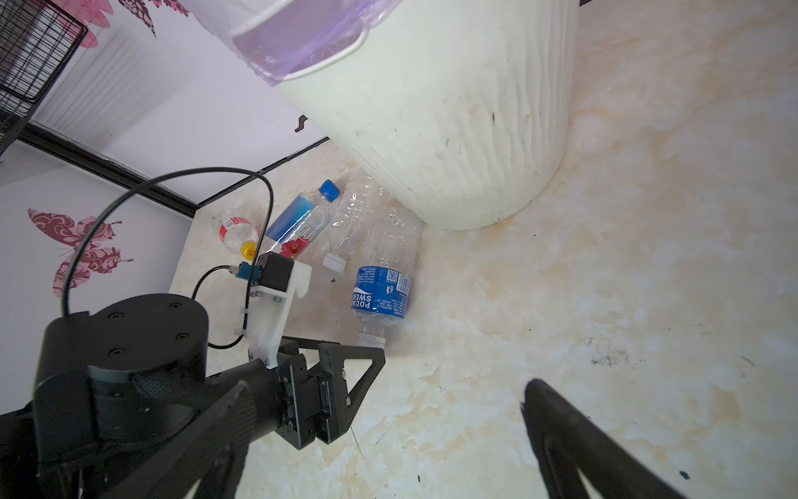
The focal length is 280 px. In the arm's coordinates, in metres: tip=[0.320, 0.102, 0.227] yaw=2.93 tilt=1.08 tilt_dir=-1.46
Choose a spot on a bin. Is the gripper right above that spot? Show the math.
Bin: at (453, 129)
Spot straight below the gripper: (512, 410)
Error right in the picture ≈ 0.026 m (measured in the arm's xy plane; from this camera angle, the point appears left of the landing spot)
Error up in the picture ≈ 0.157 m
Picture right, in the arm's axes = (cos(yaw), sin(yaw)) = (cos(2.93), sin(2.93)) = (-0.978, 0.210)
Picture up, in the arm's axes = (-sin(yaw), cos(yaw)) = (-0.210, -0.978)
Move = error right * picture right + error up * picture up = 0.026 * (-0.978, 0.210) + 0.157 * (-0.210, -0.978) = (-0.058, -0.148) m
Target = tip + move = (0.320, 0.102) + (-0.058, -0.148) = (0.262, -0.046) m
Length of the move = sqrt((-0.058)^2 + (-0.148)^2) = 0.159 m
Lined up (within 0.02 m)? 0.159 >= 0.02, so no
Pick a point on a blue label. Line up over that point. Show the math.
Blue label: at (379, 294)
Spot straight below the gripper: (512, 410)
Error right in the picture ≈ -0.104 m
Error up in the picture ≈ 0.102 m
Picture right, in the arm's axes = (cos(yaw), sin(yaw)) = (cos(2.93), sin(2.93)) = (-0.978, 0.210)
Picture up, in the arm's axes = (-sin(yaw), cos(yaw)) = (-0.210, -0.978)
Move = error right * picture right + error up * picture up = -0.104 * (-0.978, 0.210) + 0.102 * (-0.210, -0.978) = (0.080, -0.122) m
Target = tip + move = (0.320, 0.102) + (0.080, -0.122) = (0.400, -0.020) m
Length of the move = sqrt(0.080^2 + (-0.122)^2) = 0.146 m
Lined up to begin with (within 0.02 m)? 0.146 >= 0.02, so no
